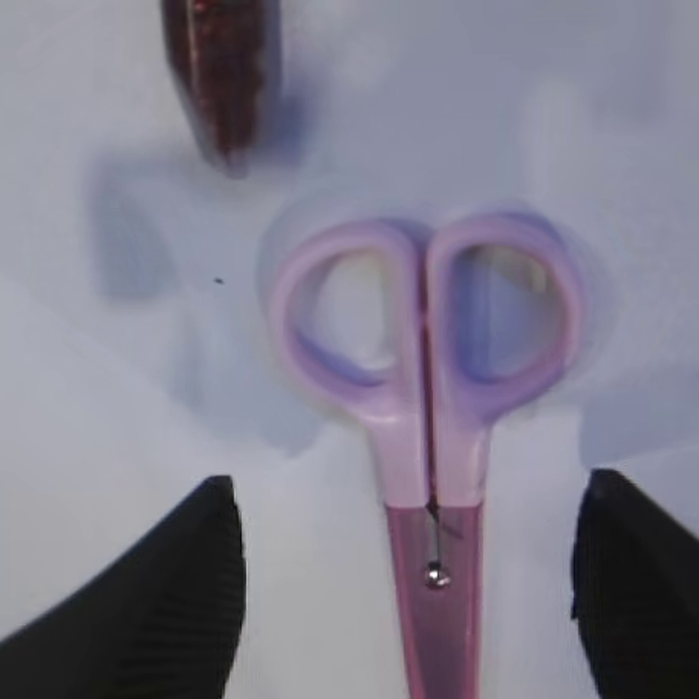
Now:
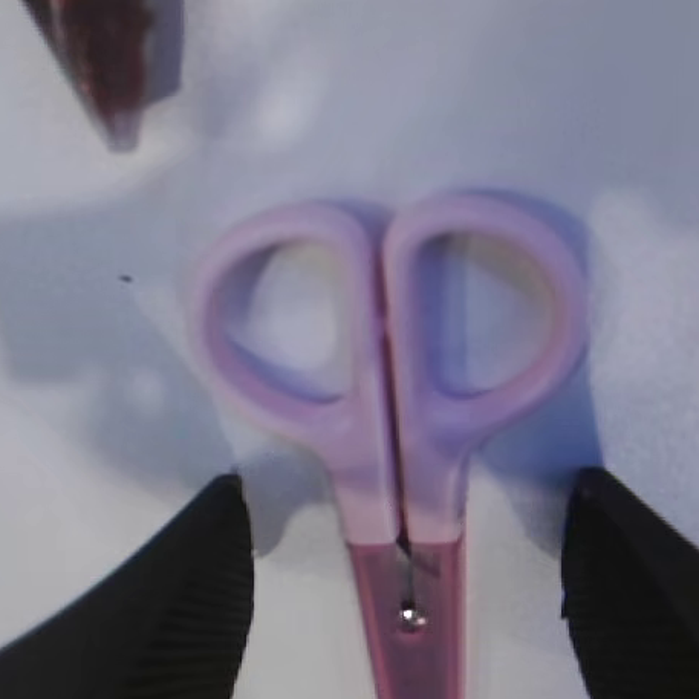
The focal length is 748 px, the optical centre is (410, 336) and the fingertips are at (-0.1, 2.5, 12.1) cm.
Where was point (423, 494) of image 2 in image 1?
[451, 463]
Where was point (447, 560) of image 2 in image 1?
[469, 523]
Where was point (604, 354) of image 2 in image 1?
[603, 350]
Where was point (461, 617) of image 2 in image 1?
[479, 577]
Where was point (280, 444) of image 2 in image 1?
[333, 421]
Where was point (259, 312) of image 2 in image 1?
[324, 310]
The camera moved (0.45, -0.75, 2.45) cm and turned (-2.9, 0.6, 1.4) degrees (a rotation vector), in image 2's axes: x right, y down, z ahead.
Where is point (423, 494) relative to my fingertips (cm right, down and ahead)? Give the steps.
In image 1: (451, 463)
Lens distortion: small
Corrected for the turn = (451, 463) rotated by (2.9, -0.6, -1.4) degrees = (445, 423)
Shift in y = 423 - 494 = -71 px
Pixels from centre = 423 - 336 = 87 px
Depth = (focal length * move down - pixels from centre * move ahead) / shift = (748 * (-0.75) - 87 * 2.45) / (-71) = (-561 - 213.15) / (-71) = -774.15 / (-71) = 10.9 cm
Right of the camera = (x - centre x) * depth / focal length = (423 - 410) * 10.9 / 748 = 0.2 cm
Down from the camera = (y - centre y) * depth / focal length = (494 - 336) * 10.9 / 748 = 2.3 cm
From the fingertips = (right, down, depth) - fingertips = (0.2, 2.3, 10.9) - (-0.1, 2.5, 12.1) = (0.3, -0.2, -1.2) cm
Between the fingers? yes
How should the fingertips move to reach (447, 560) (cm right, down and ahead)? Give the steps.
In image 1: (469, 523)
Lens distortion: small
Corrected for the turn = (469, 523) rotated by (2.9, -0.6, -1.4) degrees = (465, 482)
Shift in y = 482 - 560 = -78 px
Pixels from centre = 482 - 336 = 146 px
Depth = (focal length * move down - pixels from centre * move ahead) / shift = (748 * (-0.75) - 146 * 2.45) / (-78) = (-561 - 357.7) / (-78) = -918.7 / (-78) = 11.8 cm
Right of the camera = (x - centre x) * depth / focal length = (447 - 410) * 11.8 / 748 = 0.6 cm
Down from the camera = (y - centre y) * depth / focal length = (560 - 336) * 11.8 / 748 = 3.5 cm
From the fingertips = (right, down, depth) - fingertips = (0.6, 3.5, 11.8) - (-0.1, 2.5, 12.1) = (0.7, 1.0, -0.3) cm
Between the fingers? yes
